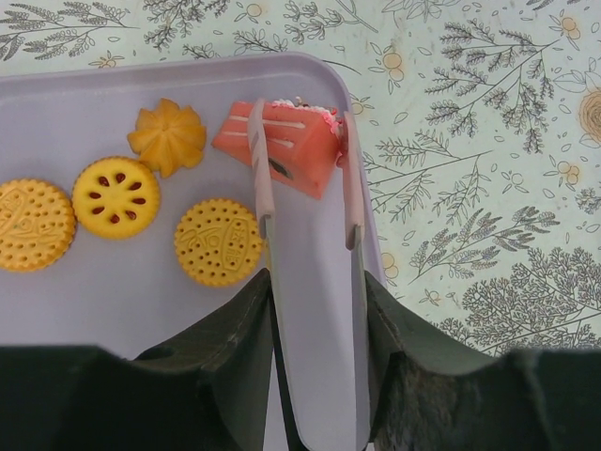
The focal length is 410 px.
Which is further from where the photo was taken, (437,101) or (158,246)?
(437,101)

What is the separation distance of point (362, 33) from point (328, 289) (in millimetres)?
167

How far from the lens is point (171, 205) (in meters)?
0.233

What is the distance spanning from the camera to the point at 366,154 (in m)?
0.253

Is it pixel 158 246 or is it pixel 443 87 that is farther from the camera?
pixel 443 87

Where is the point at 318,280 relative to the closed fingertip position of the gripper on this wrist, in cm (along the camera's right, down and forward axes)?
(0.5, 1.2, 8.8)

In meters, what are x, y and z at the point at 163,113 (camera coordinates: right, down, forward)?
(-0.076, -0.063, 0.231)

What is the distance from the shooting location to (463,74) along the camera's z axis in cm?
26.8

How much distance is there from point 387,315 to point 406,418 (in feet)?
0.120

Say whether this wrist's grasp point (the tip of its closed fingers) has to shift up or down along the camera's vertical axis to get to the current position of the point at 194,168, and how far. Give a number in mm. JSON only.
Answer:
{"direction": "up", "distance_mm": 53}

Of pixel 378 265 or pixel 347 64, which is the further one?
pixel 347 64

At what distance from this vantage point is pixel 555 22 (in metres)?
0.281

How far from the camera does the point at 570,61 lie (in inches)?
10.95

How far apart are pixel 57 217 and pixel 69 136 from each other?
0.049 meters

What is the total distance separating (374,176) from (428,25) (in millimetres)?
113

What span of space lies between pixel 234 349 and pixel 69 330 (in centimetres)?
18.2

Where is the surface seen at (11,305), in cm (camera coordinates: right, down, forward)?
(-15.2, 4.2, 21.8)

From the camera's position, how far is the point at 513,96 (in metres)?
0.269

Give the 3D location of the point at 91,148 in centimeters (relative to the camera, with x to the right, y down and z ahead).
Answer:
(-11.8, -4.3, 23.3)

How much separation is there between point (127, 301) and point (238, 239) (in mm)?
70

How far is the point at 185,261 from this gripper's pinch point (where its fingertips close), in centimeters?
9.7

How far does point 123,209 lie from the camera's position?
22.3cm

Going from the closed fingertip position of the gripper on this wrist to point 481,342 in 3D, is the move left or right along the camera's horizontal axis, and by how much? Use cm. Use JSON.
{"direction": "right", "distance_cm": 10.6}

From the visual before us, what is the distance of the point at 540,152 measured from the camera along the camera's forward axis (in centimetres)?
26.6

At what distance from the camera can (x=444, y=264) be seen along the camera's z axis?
0.248 meters
